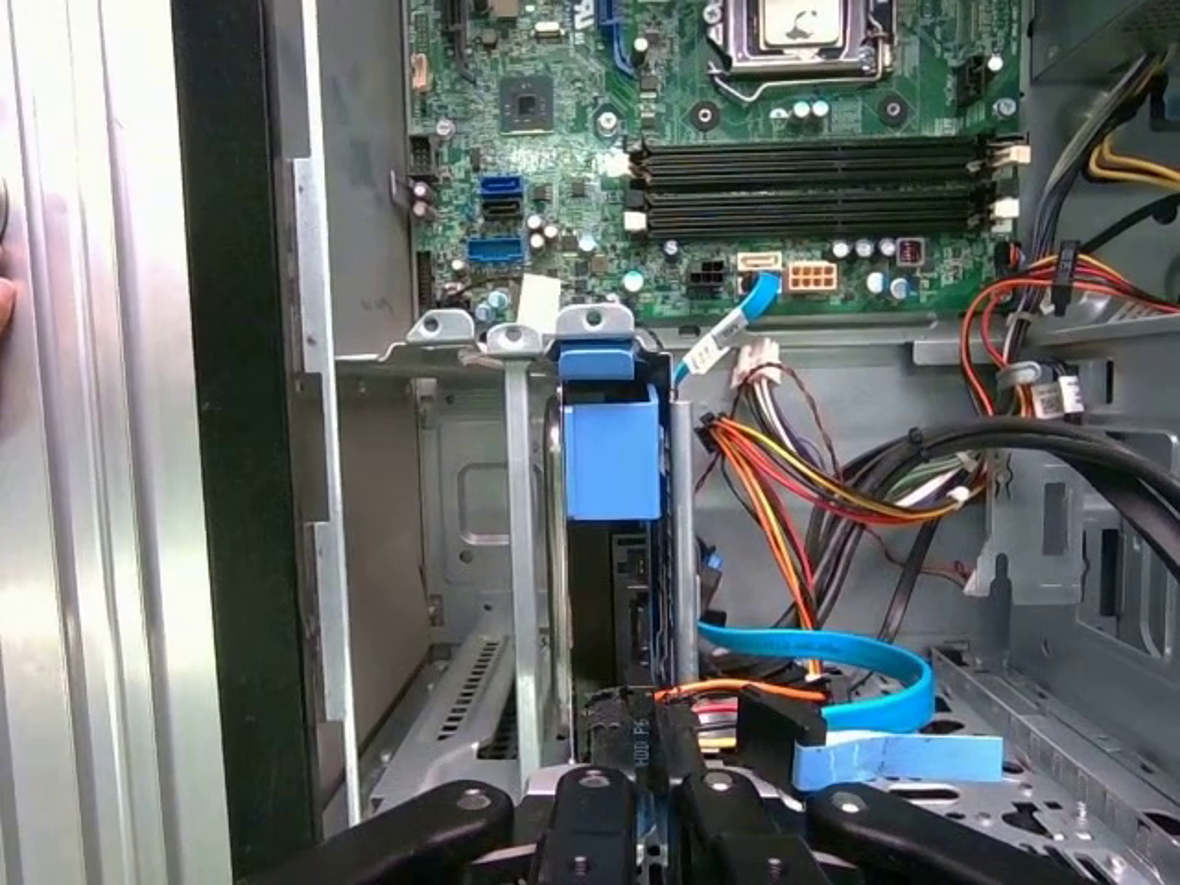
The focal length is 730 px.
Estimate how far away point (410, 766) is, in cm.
20.4
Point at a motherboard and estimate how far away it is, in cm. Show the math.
Pixel: (640, 152)
Edges: (410, 161), (1026, 161)
Size in the image = 1026 - 410 = 616 px
Physical size: about 24.1 cm
Distance from the camera = focal length * physical size / size in the image = 730 * 24.1 / 616 = 28.6 cm
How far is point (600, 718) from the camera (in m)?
0.172
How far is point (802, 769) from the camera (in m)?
0.123
